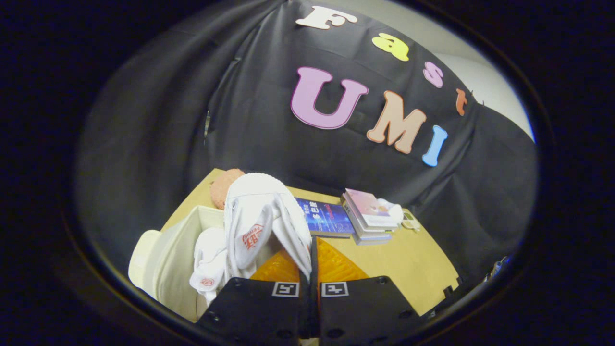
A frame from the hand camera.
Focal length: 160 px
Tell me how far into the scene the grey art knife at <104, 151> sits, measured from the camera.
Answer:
Not found
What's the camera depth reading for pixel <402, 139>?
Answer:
746 mm
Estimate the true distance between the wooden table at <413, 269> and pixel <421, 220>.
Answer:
787 mm
